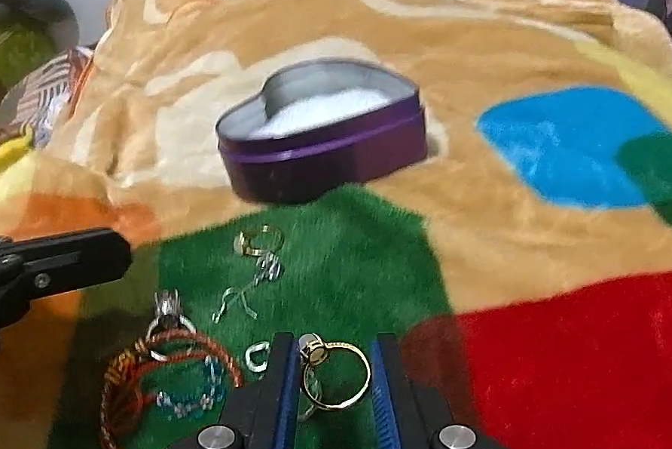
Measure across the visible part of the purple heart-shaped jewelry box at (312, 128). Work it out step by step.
Real span: about 9.7 cm
Edge pixels: (222, 158), (419, 94)
Span in pixels = sqrt((419 - 222)^2 + (158 - 94)^2) = 207 px
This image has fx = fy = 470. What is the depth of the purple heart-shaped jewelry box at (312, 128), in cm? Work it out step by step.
Distance from the camera = focal length * real span / span in pixels = 470 * 9.7 / 207 = 22.0 cm
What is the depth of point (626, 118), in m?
0.210
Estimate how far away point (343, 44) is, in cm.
32.2
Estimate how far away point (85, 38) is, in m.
1.584
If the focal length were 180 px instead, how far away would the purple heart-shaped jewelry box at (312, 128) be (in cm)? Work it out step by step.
Distance from the camera = focal length * real span / span in pixels = 180 * 9.7 / 207 = 8.4 cm
